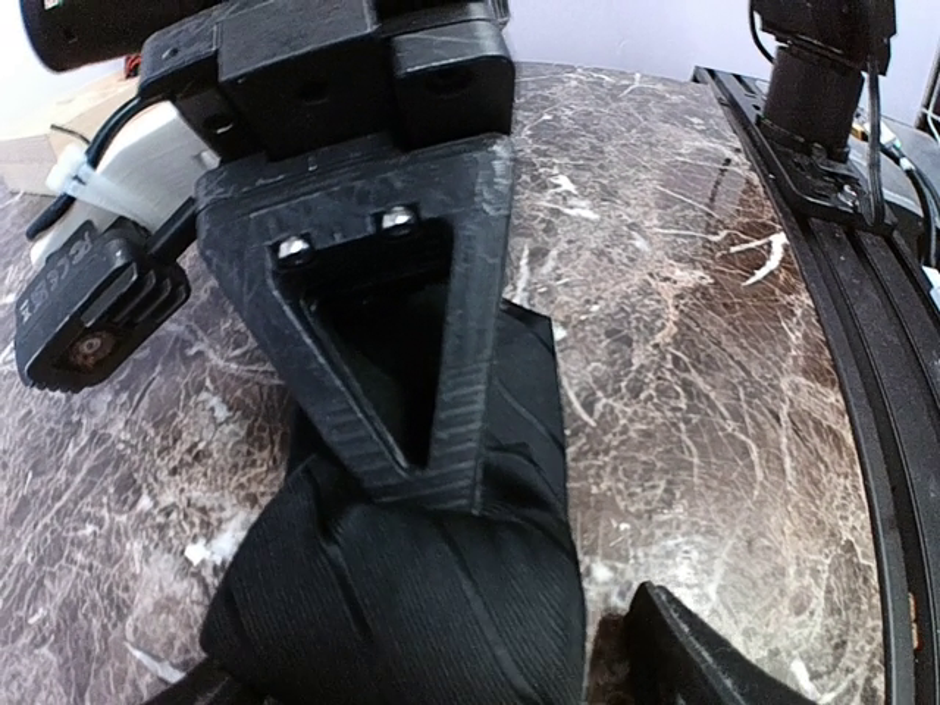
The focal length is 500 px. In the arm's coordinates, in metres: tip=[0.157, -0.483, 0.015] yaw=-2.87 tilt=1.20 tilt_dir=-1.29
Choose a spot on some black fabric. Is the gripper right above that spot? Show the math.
Black fabric: pixel (357, 601)
Where the gripper would land: (469, 621)
Offset right in the picture: about -0.015 m
Offset up in the picture: about -0.006 m, ignoring height (the point only appears above the landing spot because of the viewpoint)
Picture right, in the arm's axes = (cos(yaw), sin(yaw)) = (cos(-2.87), sin(-2.87)) = (-0.963, -0.268)
Picture up, in the arm's axes = (-sin(yaw), cos(yaw)) = (0.268, -0.963)
Move = offset right * picture right + offset up * picture up = -0.015 * (-0.963, -0.268) + (-0.006) * (0.268, -0.963) = (0.013, 0.010) m
New position = tip + move = (0.157, -0.483) + (0.013, 0.010) = (0.170, -0.473) m
Distance to move = sqrt(0.013^2 + 0.010^2) = 0.016 m
Lined up (within 0.02 m)? 0.016 < 0.02, so yes
